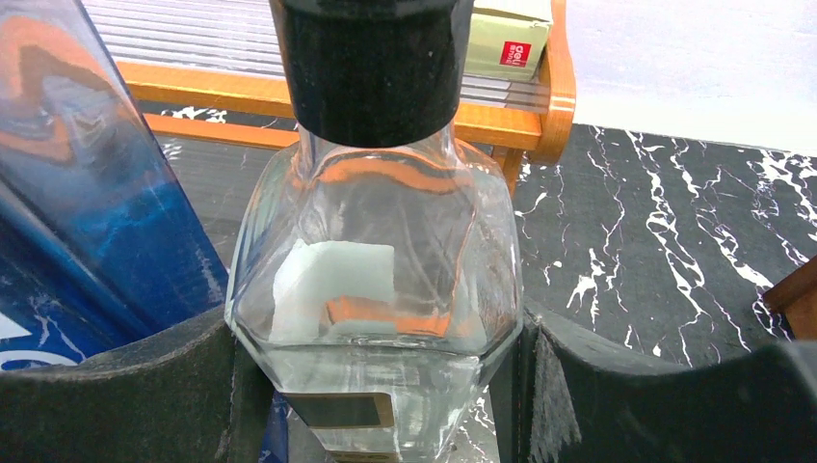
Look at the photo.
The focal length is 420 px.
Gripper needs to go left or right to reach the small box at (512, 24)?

Should be right.

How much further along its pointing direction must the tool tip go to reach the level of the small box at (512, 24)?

11.3cm from the fingertips.

